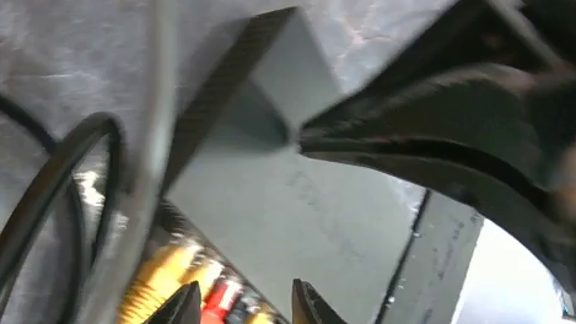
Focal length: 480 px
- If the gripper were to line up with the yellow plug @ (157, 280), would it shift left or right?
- left
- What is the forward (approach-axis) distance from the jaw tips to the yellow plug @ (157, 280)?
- 18 millimeters
